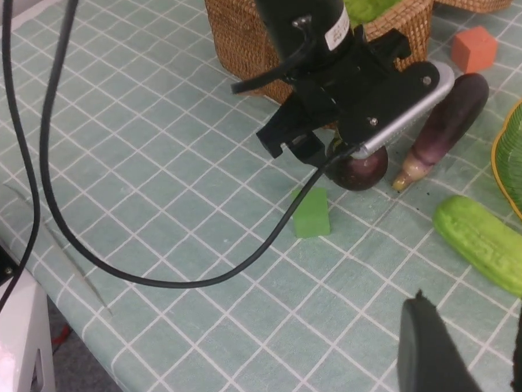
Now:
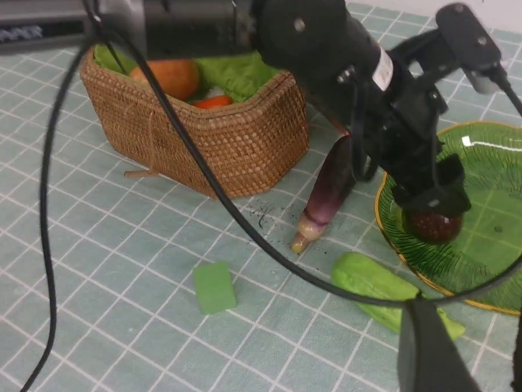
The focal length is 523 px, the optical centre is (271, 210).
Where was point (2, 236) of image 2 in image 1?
[111, 137]
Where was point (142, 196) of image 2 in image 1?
[246, 115]
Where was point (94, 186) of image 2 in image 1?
[201, 100]
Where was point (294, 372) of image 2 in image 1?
[382, 305]
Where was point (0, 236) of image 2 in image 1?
[110, 137]
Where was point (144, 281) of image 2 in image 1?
[241, 198]
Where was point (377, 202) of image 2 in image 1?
[494, 148]
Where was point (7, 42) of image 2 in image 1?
moved
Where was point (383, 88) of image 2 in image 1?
moved
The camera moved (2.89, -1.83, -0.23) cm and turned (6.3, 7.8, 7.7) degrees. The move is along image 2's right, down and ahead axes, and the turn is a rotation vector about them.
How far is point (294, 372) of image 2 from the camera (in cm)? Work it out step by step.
Match in image 1: (382, 305)
Lens distortion: small
With the camera's turn undone = (382, 305) rotated by (-6.3, -7.8, -7.7) degrees = (327, 352)
Parallax in x = 327 - 294 = 33 px
Pixels from centre = 327 - 271 = 56 px
Depth = (focal length * move right - pixels from centre * move ahead) / parallax = (523 * 2.89 - 56 * (-0.23)) / 33 = (1511.47 - (-12.88)) / 33 = 1524.35 / 33 = 46.2 cm
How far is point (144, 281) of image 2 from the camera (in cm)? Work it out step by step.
Match in image 1: (241, 198)
Lens distortion: small
With the camera's turn undone = (241, 198) rotated by (-6.3, -7.8, -7.7) degrees = (171, 265)
Parallax in x = 171 - 144 = 27 px
Pixels from centre = 171 - 271 = -100 px
Depth = (focal length * move right - pixels from centre * move ahead) / parallax = (523 * 2.89 - (-100) * (-0.23)) / 27 = (1511.47 - 23) / 27 = 1488.47 / 27 = 55.1 cm
